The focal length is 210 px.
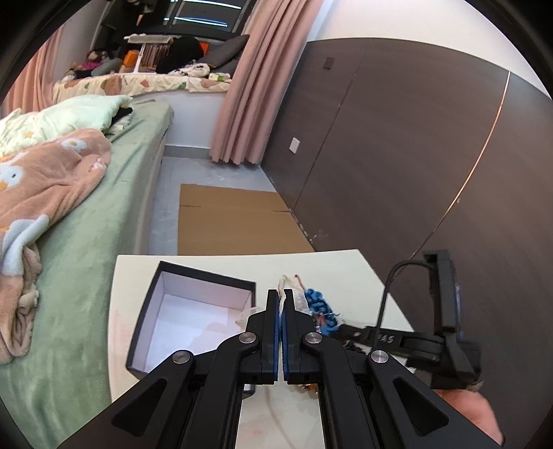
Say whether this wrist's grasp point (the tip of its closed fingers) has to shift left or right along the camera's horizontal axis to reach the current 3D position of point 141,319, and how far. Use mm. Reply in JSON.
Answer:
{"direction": "left", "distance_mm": 117}

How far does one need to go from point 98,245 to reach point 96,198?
133 millimetres

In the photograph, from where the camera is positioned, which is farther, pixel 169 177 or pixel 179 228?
pixel 169 177

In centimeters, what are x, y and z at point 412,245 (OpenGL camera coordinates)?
(46.0, -1.5, -62.8)

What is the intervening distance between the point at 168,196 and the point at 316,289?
3.475 feet

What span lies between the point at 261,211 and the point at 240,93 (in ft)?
2.720

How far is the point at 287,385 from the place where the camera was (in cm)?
19.3

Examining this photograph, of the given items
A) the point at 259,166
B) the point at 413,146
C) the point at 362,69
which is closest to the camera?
the point at 413,146

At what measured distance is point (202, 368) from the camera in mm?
66

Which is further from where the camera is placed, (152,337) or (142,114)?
(142,114)

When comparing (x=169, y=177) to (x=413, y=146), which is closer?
(x=413, y=146)

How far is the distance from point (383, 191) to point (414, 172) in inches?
6.04

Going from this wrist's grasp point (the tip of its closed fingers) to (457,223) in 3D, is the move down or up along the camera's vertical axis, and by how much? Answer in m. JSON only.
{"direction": "up", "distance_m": 0.086}

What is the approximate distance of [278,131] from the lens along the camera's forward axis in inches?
57.27

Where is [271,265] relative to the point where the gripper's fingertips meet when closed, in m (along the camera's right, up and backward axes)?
(-0.010, -0.004, -0.194)

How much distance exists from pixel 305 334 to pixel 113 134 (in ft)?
2.574

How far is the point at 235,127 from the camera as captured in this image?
4.299 ft

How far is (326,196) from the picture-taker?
1027 millimetres

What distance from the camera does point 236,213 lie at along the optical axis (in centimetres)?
114.5

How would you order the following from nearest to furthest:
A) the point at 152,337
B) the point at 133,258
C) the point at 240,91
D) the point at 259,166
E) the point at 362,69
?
1. the point at 152,337
2. the point at 133,258
3. the point at 362,69
4. the point at 240,91
5. the point at 259,166

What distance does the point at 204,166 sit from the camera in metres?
1.443

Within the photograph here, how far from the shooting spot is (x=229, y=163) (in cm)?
161.6

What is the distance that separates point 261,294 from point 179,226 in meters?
0.796

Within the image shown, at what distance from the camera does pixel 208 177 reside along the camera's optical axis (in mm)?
1345

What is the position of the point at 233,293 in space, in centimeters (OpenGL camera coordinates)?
(-4.8, -5.6, -22.0)

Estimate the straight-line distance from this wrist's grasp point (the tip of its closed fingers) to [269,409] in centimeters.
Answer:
14.1

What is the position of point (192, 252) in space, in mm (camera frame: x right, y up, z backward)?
(-361, -49, -846)
